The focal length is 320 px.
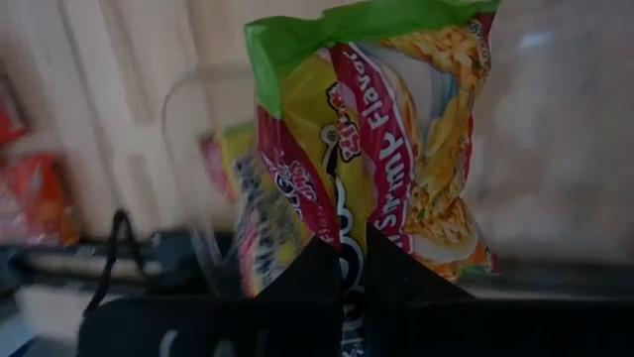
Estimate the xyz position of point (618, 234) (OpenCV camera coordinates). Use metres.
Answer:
(0.202, 0.036, 0.214)

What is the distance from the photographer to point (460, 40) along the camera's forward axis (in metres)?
0.114

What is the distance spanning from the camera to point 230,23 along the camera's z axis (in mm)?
256

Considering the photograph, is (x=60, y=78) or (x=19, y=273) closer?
(x=60, y=78)

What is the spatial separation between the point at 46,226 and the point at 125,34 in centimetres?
24.7

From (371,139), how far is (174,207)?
0.981 ft

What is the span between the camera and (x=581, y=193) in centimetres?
21.5

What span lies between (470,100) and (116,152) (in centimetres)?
35.3

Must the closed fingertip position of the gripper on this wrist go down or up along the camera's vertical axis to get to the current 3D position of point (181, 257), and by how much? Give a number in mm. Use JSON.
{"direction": "down", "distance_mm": 58}

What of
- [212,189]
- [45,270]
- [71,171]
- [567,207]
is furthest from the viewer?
[45,270]

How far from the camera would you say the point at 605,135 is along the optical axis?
7.89 inches

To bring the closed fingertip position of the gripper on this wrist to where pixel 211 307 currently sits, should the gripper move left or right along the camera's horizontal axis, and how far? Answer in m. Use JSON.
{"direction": "left", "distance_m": 0.022}

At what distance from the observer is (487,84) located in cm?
21.2

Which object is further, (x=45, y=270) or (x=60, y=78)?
(x=45, y=270)

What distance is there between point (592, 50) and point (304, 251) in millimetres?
221

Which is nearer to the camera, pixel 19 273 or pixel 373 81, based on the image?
pixel 373 81

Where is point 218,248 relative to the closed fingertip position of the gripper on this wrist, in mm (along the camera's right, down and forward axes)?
(-109, 47, 205)

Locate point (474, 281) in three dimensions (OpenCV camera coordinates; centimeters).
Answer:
(12.1, 7.8, 24.8)

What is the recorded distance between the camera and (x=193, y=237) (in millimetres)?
322

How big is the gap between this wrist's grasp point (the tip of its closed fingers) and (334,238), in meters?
0.025

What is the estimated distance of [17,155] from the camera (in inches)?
14.80

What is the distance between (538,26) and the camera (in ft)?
0.638

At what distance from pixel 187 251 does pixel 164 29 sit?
0.682ft

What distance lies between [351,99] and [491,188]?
0.602 feet

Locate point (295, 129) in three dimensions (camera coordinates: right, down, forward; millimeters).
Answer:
(-7, -15, 90)

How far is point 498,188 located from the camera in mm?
231

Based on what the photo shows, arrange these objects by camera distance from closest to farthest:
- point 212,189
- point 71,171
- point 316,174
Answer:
point 316,174, point 212,189, point 71,171
